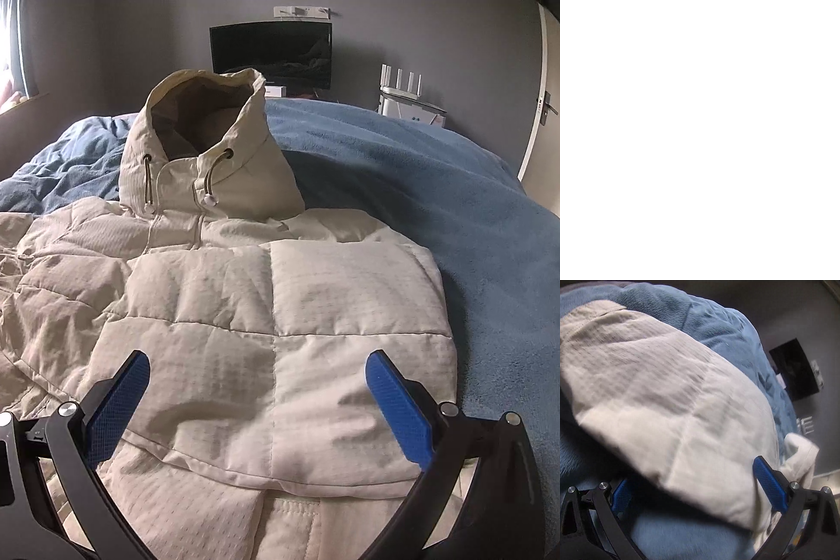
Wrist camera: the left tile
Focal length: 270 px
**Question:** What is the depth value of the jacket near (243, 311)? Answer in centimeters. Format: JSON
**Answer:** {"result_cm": 18.1}

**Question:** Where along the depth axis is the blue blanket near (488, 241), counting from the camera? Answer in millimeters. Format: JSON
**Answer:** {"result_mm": 282}

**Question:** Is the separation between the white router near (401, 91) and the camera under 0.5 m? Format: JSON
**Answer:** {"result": false}

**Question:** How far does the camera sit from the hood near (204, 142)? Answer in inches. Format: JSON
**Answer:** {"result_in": 13.7}

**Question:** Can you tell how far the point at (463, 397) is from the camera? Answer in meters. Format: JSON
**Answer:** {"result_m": 0.141}

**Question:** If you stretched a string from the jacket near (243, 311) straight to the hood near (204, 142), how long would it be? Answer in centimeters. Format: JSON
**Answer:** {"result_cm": 29.4}

